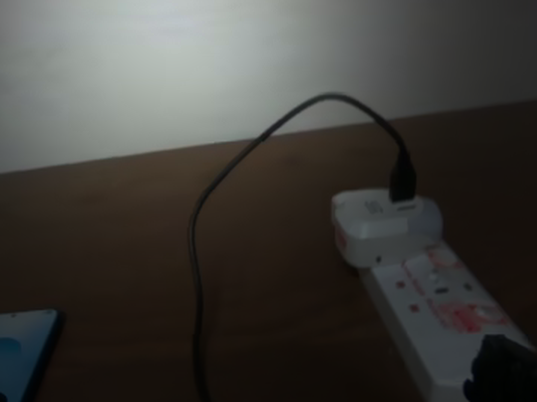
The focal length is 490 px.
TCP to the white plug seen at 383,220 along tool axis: 23 cm
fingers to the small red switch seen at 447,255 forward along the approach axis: 22 cm
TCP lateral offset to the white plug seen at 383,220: right by 12 cm
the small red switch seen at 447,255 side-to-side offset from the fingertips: right by 16 cm
